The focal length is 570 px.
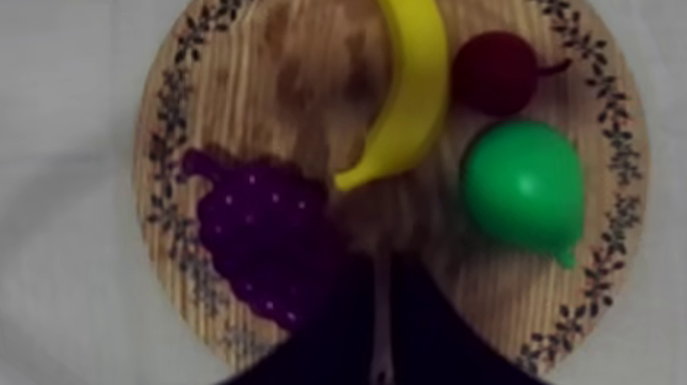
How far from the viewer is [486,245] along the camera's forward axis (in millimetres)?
317

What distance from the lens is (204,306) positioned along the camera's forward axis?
31.5 cm

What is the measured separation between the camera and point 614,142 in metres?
0.310

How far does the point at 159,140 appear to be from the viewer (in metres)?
0.318

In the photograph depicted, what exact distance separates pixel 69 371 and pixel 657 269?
0.382 m

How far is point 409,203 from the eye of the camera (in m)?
0.322

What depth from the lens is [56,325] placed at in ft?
1.066

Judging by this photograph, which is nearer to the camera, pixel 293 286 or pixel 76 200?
pixel 293 286

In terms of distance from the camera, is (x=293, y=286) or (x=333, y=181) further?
(x=333, y=181)

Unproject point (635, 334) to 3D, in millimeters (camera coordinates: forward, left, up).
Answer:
(317, -182, -93)

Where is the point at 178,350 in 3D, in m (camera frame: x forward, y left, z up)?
(0.323, 0.100, -0.095)

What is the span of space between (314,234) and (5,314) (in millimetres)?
227

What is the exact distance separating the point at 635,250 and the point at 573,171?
8.3 centimetres

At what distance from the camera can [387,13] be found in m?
0.305

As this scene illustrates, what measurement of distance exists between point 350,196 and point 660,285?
20.4cm

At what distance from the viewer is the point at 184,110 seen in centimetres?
32.0

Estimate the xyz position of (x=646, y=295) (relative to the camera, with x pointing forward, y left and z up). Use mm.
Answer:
(317, -189, -68)

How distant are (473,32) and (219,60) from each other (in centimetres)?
15.1

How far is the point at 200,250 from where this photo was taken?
0.317 metres

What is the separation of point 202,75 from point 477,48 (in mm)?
158

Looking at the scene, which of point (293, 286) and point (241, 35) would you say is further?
point (241, 35)
